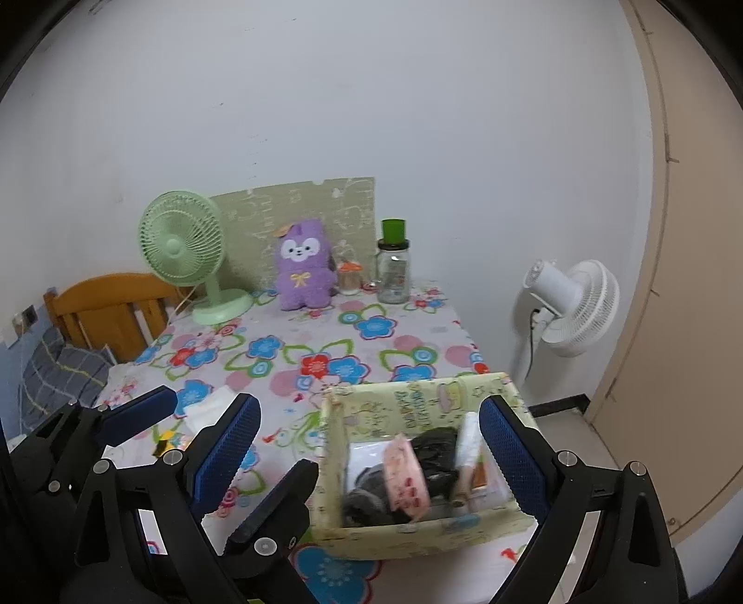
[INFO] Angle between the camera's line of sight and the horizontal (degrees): 26
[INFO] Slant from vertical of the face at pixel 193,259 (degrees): 15
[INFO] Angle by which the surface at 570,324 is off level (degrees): 65
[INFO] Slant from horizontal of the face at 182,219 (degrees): 84
